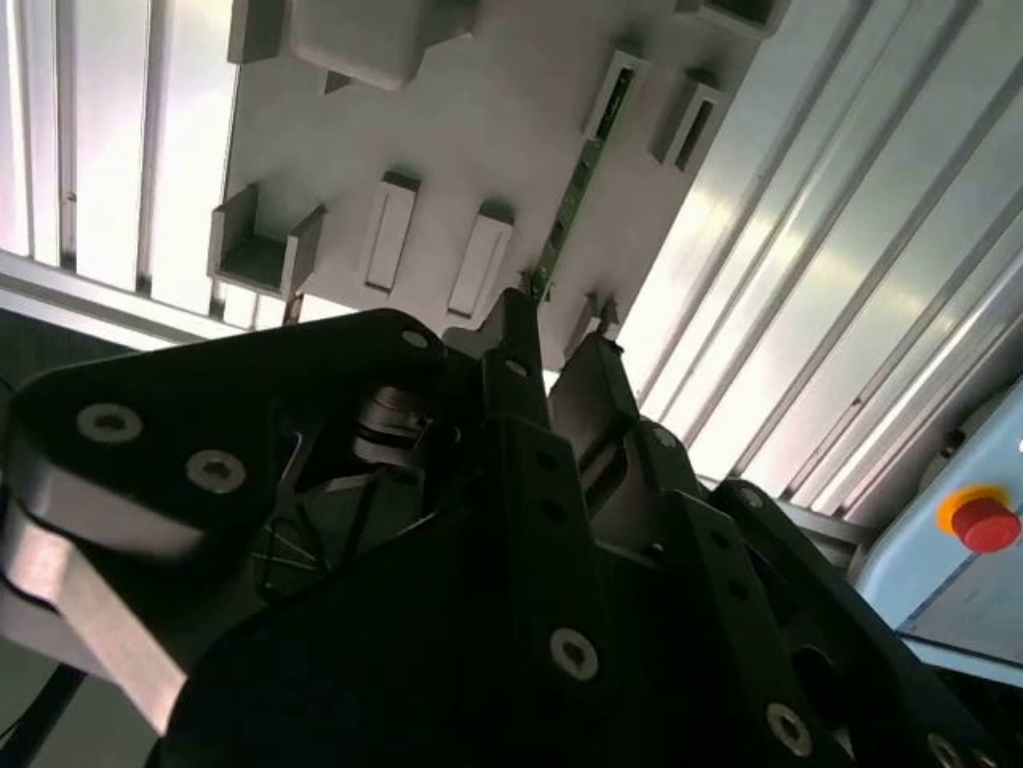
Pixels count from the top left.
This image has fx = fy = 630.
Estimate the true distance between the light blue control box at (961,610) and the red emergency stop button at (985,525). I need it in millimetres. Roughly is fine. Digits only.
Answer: 101
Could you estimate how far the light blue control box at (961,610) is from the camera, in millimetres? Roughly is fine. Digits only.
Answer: 395
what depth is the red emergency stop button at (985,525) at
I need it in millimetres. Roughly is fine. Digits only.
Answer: 329
